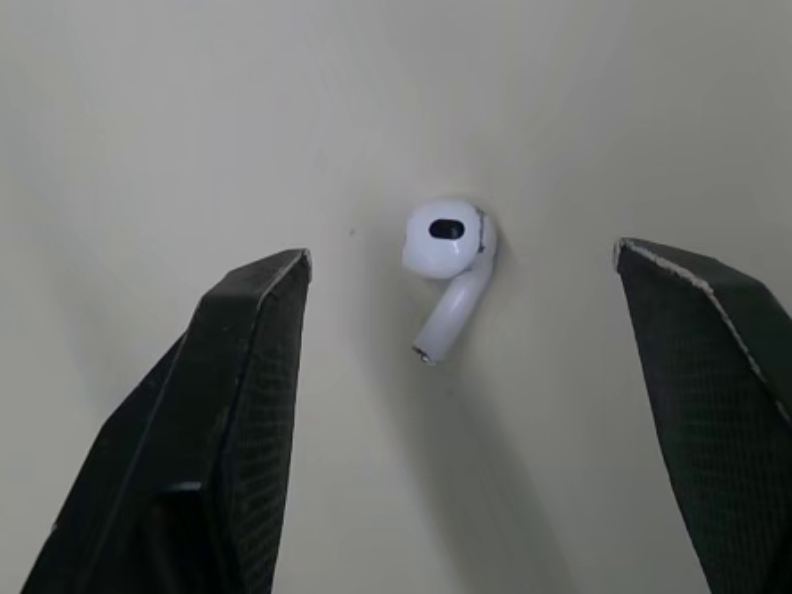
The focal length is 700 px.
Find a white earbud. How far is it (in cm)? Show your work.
Location: (452, 236)
Edges: (450, 200), (450, 348)
Apparent span = 348 − 200 = 148 px
True span ≈ 2.9 cm
Depth = focal length × true span / apparent span = 700 × 2.9 / 148 = 13.7 cm
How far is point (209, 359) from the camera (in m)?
0.069
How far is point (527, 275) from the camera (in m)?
0.138
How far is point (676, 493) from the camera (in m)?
0.085
